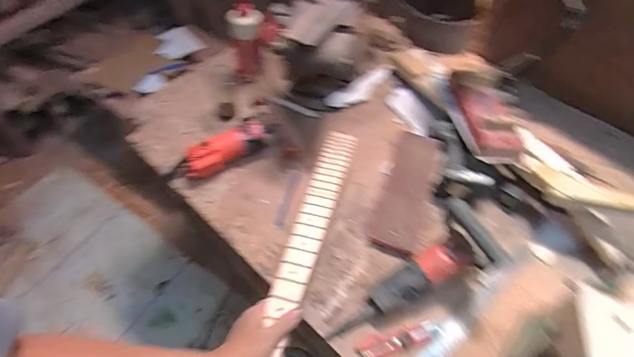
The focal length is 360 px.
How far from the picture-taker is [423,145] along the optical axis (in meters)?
0.866

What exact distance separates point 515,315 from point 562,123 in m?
0.549

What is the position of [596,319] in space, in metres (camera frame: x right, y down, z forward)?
(0.293, 0.147, 0.386)

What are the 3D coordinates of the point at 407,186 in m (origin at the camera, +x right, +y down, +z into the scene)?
(0.206, 0.016, 0.825)

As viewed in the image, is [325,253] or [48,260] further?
[48,260]

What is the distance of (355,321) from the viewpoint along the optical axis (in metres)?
0.662

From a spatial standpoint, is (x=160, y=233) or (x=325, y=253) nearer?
(x=325, y=253)

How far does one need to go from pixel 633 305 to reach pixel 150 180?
1549 millimetres

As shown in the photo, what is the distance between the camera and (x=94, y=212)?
4.844 feet

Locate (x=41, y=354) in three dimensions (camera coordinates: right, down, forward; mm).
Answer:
(-276, 175, 374)

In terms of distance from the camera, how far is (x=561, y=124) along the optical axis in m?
0.938

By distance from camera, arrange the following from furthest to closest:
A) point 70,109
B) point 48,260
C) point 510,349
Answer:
point 70,109, point 48,260, point 510,349

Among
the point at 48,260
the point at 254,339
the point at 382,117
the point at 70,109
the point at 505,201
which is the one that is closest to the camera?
the point at 254,339

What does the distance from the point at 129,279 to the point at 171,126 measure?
31.23 inches

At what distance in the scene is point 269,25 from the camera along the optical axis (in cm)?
90.5

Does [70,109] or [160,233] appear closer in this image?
[160,233]

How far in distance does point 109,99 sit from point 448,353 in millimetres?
1342

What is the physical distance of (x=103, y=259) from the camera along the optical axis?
141.8cm

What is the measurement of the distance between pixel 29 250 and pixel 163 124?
95.6 cm

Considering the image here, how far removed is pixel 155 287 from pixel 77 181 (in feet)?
1.869

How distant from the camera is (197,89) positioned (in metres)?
0.921

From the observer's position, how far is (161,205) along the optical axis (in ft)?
4.955

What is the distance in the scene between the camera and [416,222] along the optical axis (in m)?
0.753
